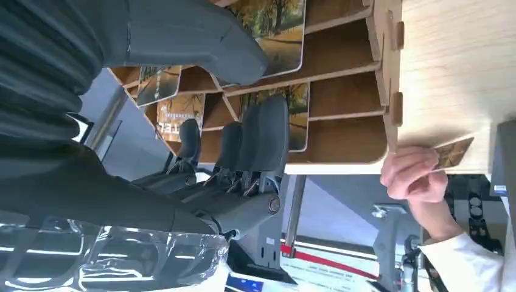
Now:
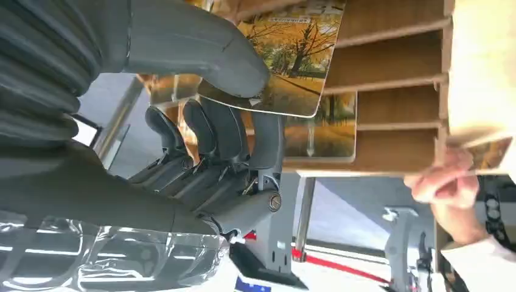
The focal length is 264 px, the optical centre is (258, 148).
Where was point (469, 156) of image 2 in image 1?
[436, 155]
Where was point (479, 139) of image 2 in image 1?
[447, 141]
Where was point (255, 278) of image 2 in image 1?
[245, 273]
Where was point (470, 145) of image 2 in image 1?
[439, 146]
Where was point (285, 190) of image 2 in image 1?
hidden
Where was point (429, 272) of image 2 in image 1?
[414, 268]
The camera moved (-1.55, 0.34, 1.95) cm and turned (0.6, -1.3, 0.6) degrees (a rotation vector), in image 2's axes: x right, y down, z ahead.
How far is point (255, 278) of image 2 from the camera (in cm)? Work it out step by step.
In image 1: (245, 273)
Lens distortion: small
Without the rotation = (245, 273) rotated by (-0.6, 1.3, -0.6) degrees = (252, 276)
Disparity in x = 252 - 255 = -3 px, too small to triangulate
Depth: about 96.3 cm
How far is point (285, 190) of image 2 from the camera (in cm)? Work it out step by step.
In image 1: hidden, so can't triangulate
Depth: about 133.3 cm
